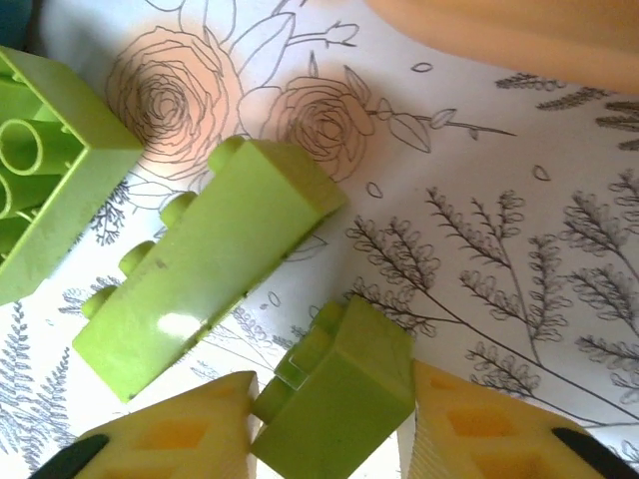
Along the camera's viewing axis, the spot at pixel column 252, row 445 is 8.0 centimeters out.
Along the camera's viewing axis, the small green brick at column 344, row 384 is 7.4 centimeters out.
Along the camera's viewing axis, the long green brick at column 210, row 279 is 7.5 centimeters out.
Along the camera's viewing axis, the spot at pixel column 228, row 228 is 7.2 centimeters out.
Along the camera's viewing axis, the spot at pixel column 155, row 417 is 7.0 centimeters out.
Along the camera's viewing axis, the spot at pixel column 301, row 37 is 9.3 centimeters out.
